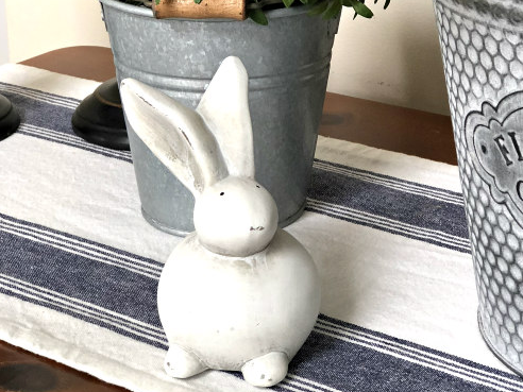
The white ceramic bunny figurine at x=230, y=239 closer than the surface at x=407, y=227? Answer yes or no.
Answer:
Yes
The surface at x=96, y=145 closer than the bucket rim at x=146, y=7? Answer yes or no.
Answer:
No
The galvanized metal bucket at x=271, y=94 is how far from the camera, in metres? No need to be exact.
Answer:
Approximately 0.88 m
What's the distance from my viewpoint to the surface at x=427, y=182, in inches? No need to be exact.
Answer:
Approximately 38 in
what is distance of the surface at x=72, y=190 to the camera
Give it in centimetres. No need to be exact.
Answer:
Approximately 96 cm
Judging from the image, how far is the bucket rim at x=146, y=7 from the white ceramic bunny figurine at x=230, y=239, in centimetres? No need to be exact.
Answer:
Approximately 16 cm
